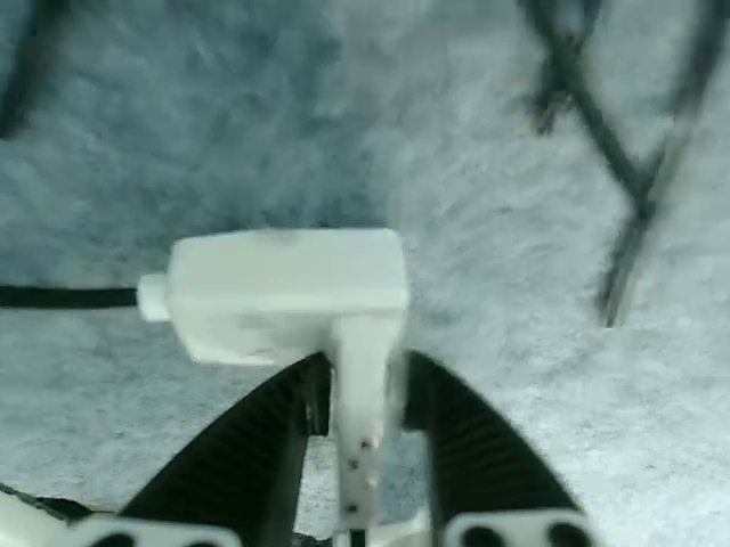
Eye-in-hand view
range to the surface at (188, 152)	9.4 cm
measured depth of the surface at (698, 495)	27.9 cm
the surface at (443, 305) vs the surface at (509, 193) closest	the surface at (509, 193)
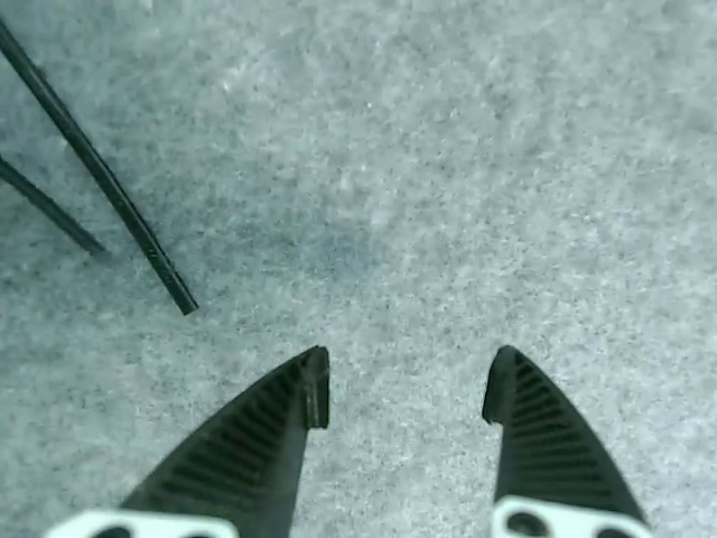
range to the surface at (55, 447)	17.0 cm
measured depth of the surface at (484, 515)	17.8 cm
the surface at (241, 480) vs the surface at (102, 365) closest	the surface at (241, 480)
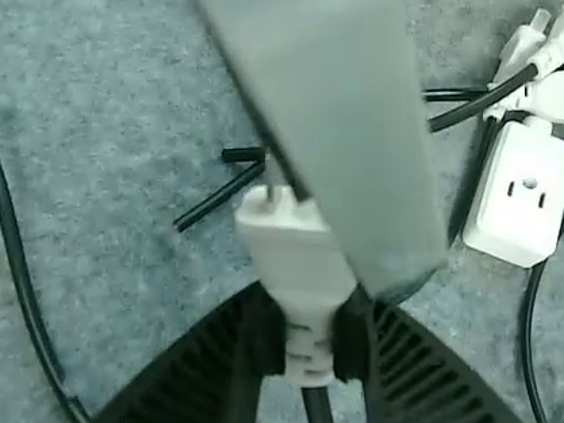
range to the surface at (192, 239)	22.0 cm
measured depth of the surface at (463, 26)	25.3 cm
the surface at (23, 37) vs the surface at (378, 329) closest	the surface at (378, 329)
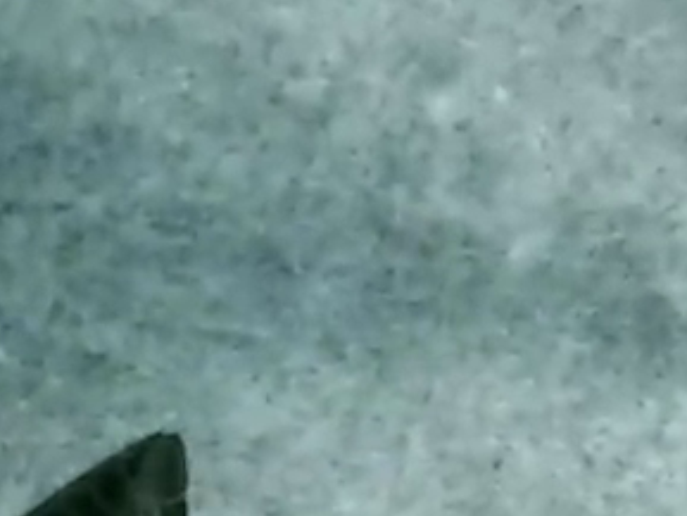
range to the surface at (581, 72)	13.6 cm
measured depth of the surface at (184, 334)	13.5 cm
